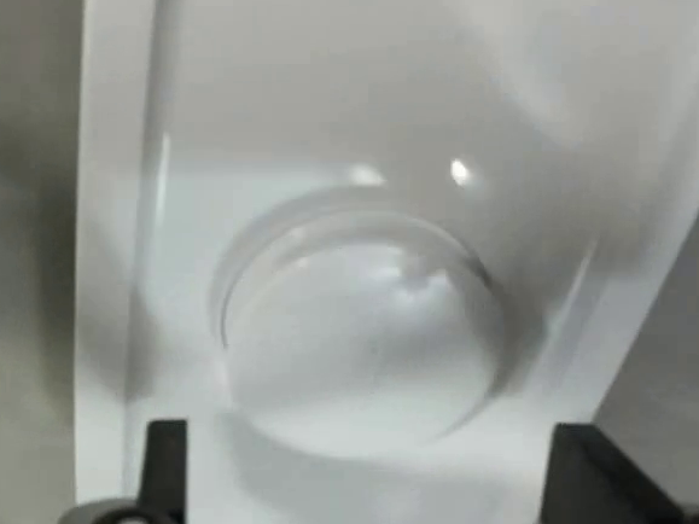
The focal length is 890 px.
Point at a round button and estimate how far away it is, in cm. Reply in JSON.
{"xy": [361, 325], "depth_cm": 20.0}
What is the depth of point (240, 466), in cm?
23.7
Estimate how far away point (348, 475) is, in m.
0.241
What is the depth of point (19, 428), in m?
0.233
